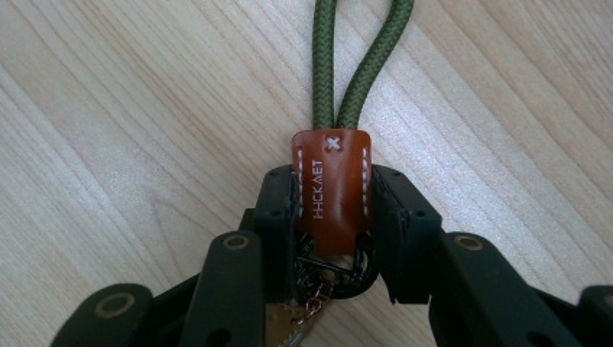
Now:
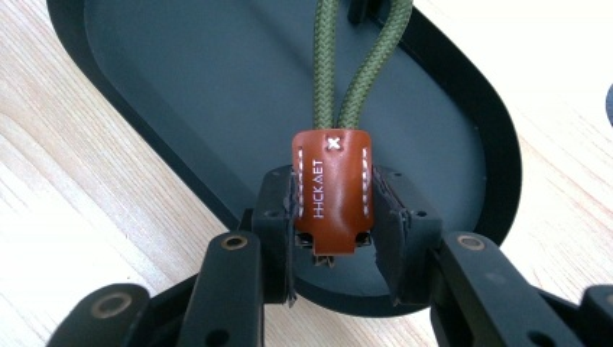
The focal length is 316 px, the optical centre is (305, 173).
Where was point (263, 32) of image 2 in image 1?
out of view
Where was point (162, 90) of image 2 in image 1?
out of view
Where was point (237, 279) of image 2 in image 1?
on the gripper
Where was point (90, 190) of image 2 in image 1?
out of view
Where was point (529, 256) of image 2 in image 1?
out of view
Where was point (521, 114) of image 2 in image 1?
out of view
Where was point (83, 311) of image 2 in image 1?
on the gripper
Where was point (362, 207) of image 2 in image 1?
moved
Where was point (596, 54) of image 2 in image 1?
out of view
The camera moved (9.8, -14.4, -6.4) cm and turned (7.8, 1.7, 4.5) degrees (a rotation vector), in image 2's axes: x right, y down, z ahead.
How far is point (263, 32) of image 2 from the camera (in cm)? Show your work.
Match in image 1: out of view, so can't triangulate
Depth: about 19.9 cm
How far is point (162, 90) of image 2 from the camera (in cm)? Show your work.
Match in image 1: out of view, so can't triangulate
Depth: about 19.5 cm
